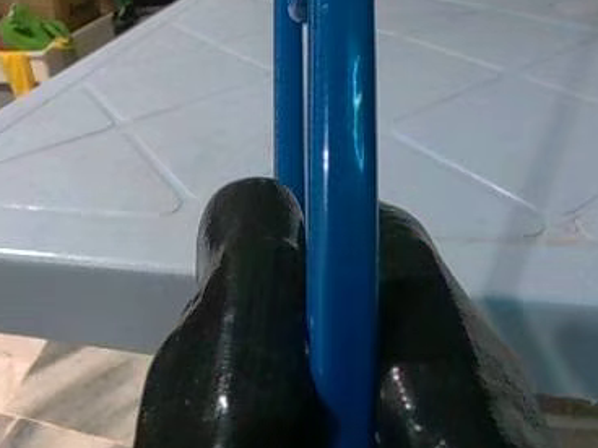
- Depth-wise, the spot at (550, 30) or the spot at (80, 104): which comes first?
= spot at (80, 104)
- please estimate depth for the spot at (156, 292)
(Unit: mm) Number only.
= 254
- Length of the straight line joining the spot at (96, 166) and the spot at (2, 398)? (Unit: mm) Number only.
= 1025
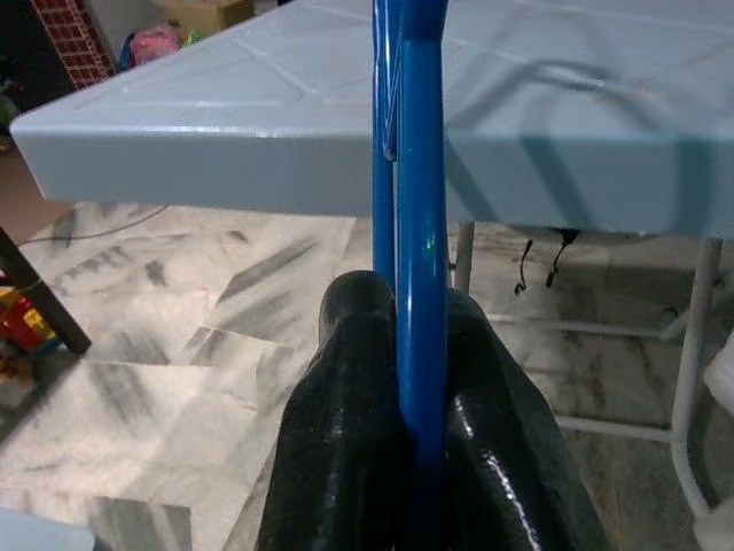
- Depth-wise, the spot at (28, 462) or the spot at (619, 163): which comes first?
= spot at (619, 163)
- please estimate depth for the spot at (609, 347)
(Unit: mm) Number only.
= 983
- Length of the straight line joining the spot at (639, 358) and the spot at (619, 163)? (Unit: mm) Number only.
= 916
